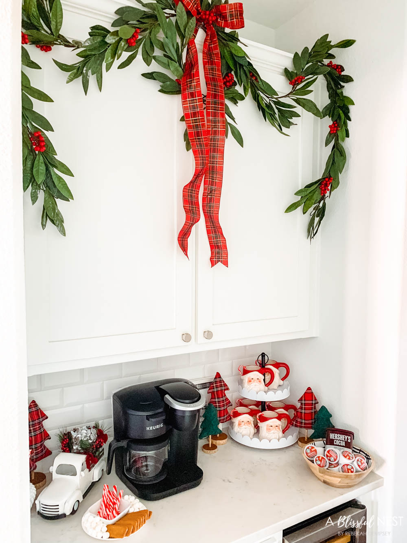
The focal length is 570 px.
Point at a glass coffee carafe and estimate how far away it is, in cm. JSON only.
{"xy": [146, 460], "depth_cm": 163.3}
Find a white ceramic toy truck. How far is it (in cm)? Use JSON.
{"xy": [68, 485], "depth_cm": 152.1}
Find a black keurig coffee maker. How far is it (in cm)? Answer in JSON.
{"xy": [156, 438], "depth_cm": 161.6}
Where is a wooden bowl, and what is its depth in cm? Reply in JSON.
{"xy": [338, 475], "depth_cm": 161.8}
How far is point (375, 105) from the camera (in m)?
1.697
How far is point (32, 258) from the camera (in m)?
1.427
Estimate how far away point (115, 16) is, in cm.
147.5
